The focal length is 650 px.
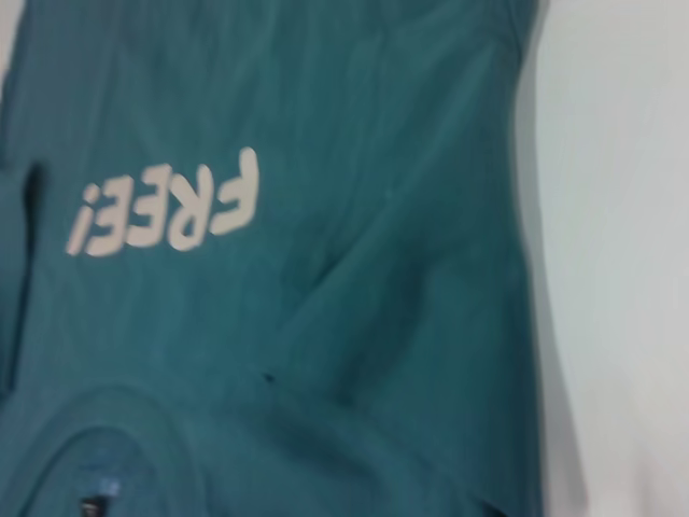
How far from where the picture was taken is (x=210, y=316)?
354mm

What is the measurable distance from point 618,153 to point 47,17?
1.747 ft

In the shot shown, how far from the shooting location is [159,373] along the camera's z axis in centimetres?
36.5

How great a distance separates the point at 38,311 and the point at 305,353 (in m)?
0.25

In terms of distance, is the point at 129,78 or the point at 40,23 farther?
the point at 40,23

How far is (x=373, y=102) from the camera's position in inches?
12.83

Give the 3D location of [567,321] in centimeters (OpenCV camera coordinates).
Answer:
(8.0, 2.2, 24.2)

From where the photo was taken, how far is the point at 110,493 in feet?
1.19

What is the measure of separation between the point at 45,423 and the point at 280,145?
0.766 ft

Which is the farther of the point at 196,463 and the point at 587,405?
the point at 196,463

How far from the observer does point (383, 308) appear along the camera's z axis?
0.28 m

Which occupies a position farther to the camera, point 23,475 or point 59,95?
point 59,95

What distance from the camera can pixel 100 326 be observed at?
41.1cm

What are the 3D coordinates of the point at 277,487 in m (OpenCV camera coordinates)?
(-0.033, 0.102, 0.295)

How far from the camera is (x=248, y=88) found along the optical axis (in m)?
0.39

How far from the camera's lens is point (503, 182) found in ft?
0.89

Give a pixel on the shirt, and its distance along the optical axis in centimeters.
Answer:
[324,324], 29.9 centimeters

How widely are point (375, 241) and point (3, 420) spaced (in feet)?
1.02
